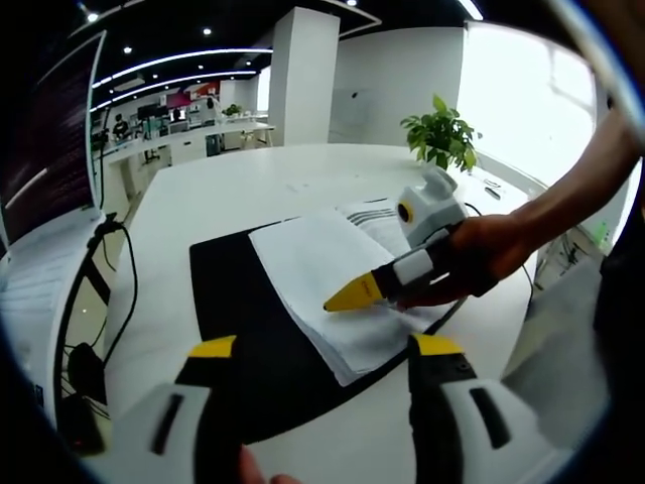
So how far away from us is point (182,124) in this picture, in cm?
About 282.8 cm.
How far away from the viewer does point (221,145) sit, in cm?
About 404.3 cm.
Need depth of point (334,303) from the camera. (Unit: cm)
About 19.5 cm.
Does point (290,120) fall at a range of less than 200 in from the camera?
Yep.
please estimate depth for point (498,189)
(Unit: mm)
About 967 mm.
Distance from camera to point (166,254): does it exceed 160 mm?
Yep.
